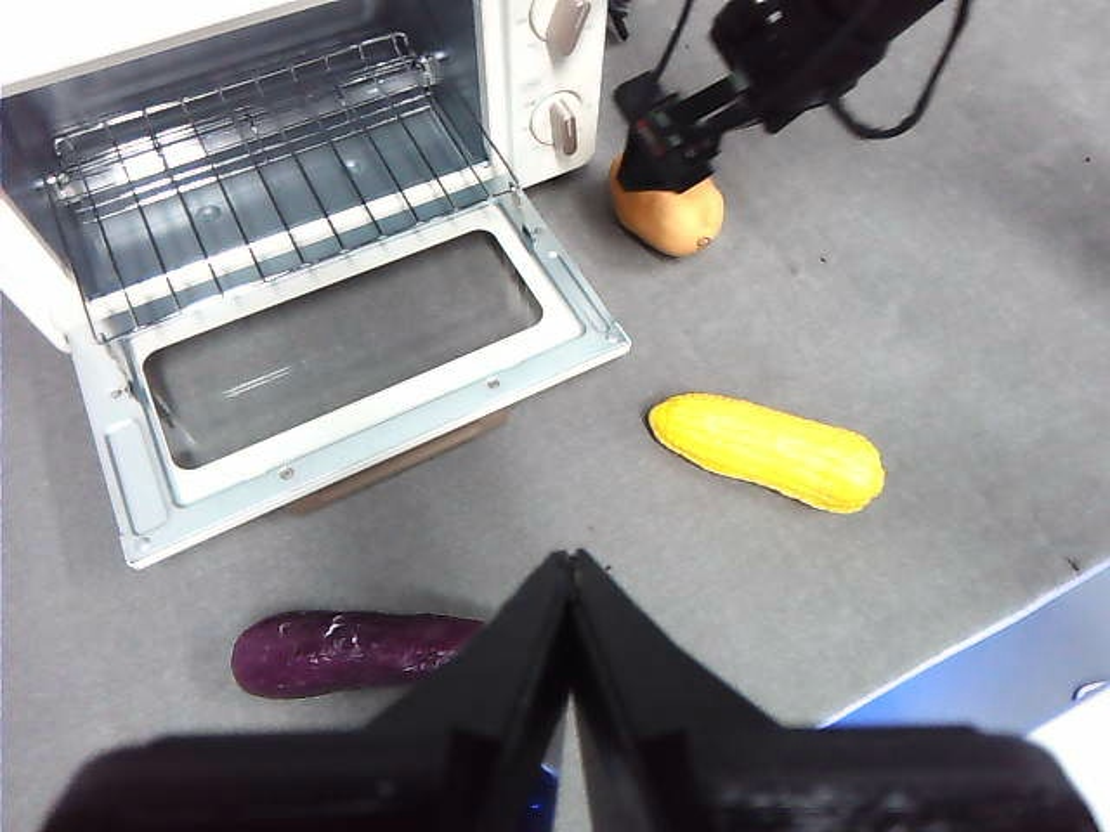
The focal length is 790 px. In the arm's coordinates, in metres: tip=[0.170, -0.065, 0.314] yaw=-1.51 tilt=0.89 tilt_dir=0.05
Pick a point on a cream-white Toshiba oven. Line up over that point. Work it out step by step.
Cream-white Toshiba oven: pixel (295, 269)
Going straight down, the gripper lands at: (561, 799)
Offset right in the picture: about -0.170 m
Offset up in the picture: about 0.300 m
Picture right, in the arm's axes = (cos(yaw), sin(yaw)) = (cos(-1.51), sin(-1.51)) = (0.061, -0.998)
Picture up, in the arm's axes = (-sin(yaw), cos(yaw)) = (0.998, 0.061)
Move = offset right * picture right + offset up * picture up = -0.170 * (0.061, -0.998) + 0.300 * (0.998, 0.061) = (0.289, 0.188) m
New position = tip + move = (0.170, -0.065) + (0.289, 0.188) = (0.459, 0.123) m
Distance to move = sqrt(0.289^2 + 0.188^2) = 0.345 m
Lined up before moving (within 0.02 m)? 0.345 >= 0.02, so no
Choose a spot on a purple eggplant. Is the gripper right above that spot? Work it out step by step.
Purple eggplant: pixel (318, 650)
Going straight down, the gripper lands at: (561, 799)
Offset right in the picture: about -0.119 m
Offset up in the picture: about 0.061 m
Picture right, in the arm's axes = (cos(yaw), sin(yaw)) = (cos(-1.51), sin(-1.51)) = (0.061, -0.998)
Picture up, in the arm's axes = (-sin(yaw), cos(yaw)) = (0.998, 0.061)
Move = offset right * picture right + offset up * picture up = -0.119 * (0.061, -0.998) + 0.061 * (0.998, 0.061) = (0.054, 0.122) m
New position = tip + move = (0.170, -0.065) + (0.054, 0.122) = (0.224, 0.057) m
Distance to move = sqrt(0.054^2 + 0.122^2) = 0.133 m
Lined up (within 0.02 m)? 0.133 >= 0.02, so no
